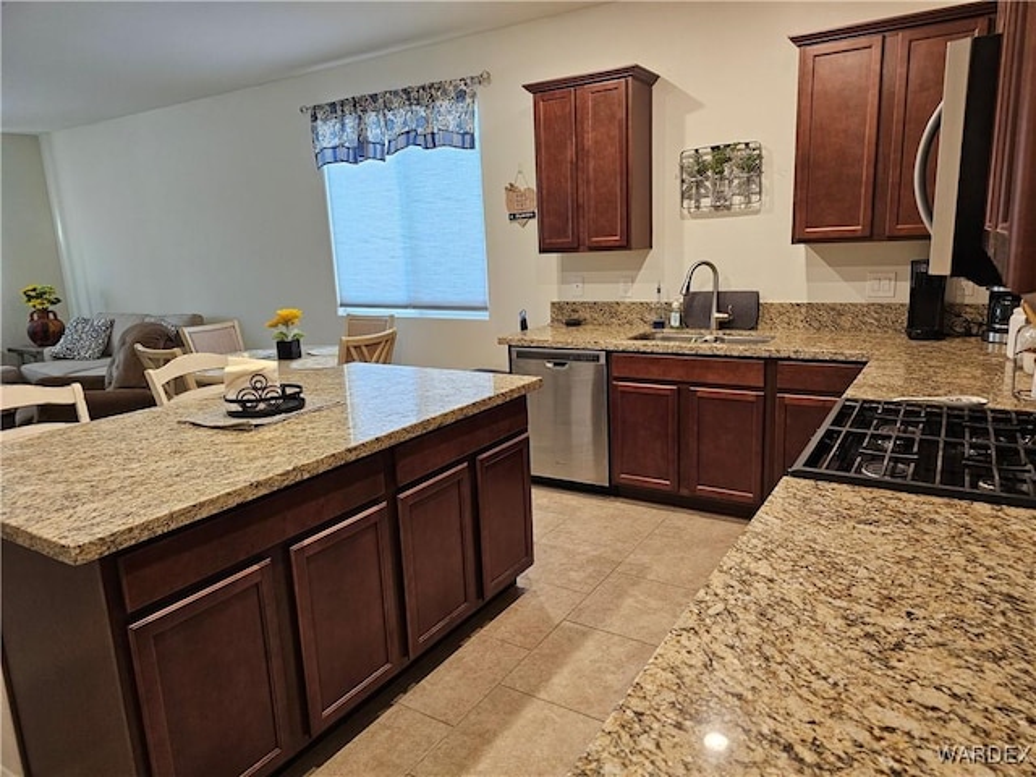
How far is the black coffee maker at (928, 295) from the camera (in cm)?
321.3
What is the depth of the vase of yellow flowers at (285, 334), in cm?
411.3
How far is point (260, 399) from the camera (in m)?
2.275
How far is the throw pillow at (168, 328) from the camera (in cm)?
643.4
